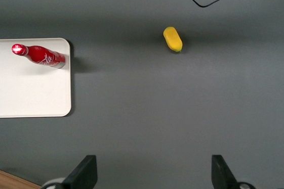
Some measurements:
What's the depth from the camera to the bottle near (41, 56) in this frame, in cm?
approximately 54.5 cm
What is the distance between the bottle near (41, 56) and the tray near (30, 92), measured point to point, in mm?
approximately 191 mm
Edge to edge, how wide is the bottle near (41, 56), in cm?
approximately 5.0 cm
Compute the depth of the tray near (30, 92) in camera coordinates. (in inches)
approximately 26.1 in
